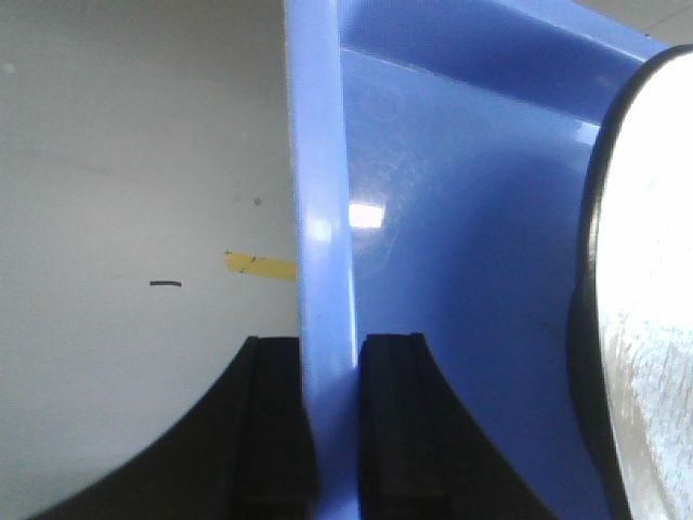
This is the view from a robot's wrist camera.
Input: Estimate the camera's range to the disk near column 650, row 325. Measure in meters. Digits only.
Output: 0.184
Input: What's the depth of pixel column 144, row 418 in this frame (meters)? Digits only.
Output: 1.050
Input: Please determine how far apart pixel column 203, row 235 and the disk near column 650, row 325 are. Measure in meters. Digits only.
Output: 1.044
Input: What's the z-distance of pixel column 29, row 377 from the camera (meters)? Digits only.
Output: 0.994
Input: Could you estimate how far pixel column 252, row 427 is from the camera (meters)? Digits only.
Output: 0.084
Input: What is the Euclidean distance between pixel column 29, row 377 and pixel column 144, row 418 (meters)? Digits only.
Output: 0.220
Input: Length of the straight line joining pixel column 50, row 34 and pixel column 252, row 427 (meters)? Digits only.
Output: 1.269
